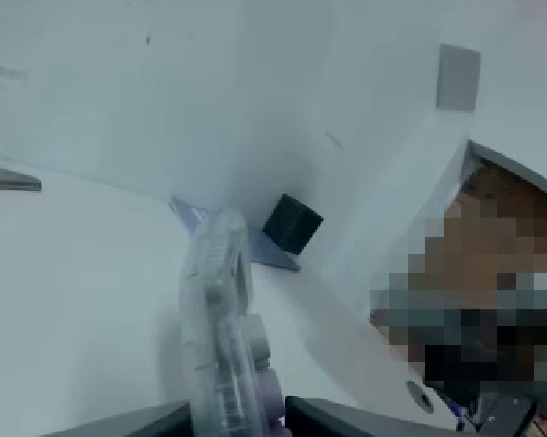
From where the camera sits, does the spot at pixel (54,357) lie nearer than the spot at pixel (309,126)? yes
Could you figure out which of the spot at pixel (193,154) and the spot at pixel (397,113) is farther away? the spot at pixel (397,113)
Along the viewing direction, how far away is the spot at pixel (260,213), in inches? 25.2 in
